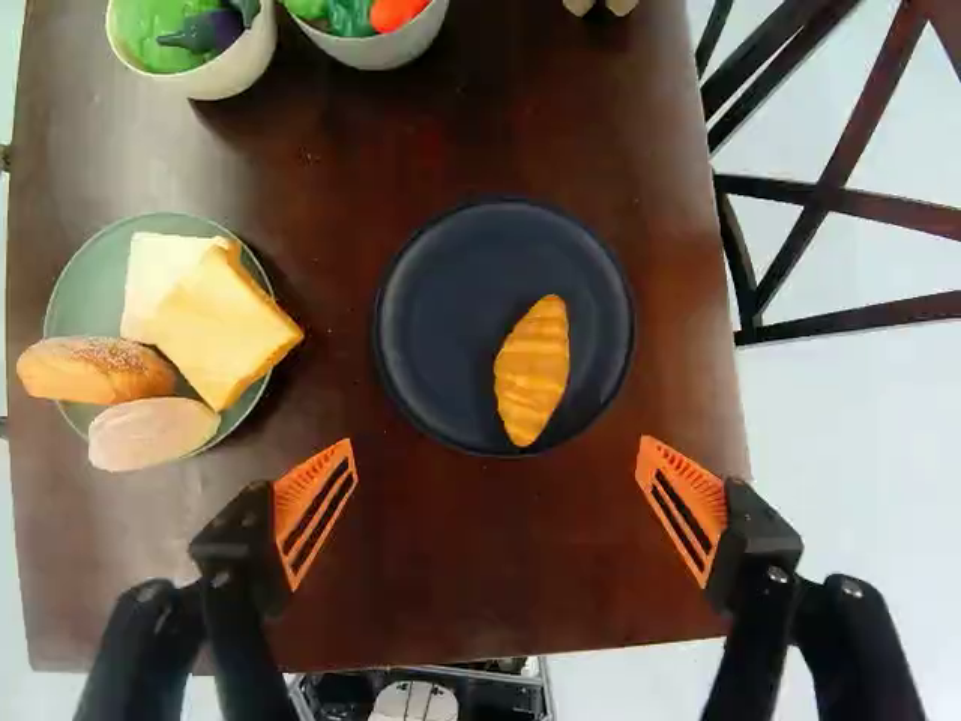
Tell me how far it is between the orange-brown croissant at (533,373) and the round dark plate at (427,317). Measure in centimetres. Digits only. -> 12.7
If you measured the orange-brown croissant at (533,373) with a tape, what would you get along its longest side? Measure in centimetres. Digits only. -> 12.9
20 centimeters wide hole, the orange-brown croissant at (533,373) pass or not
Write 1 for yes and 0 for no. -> 1
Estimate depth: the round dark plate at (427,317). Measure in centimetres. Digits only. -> 36.6
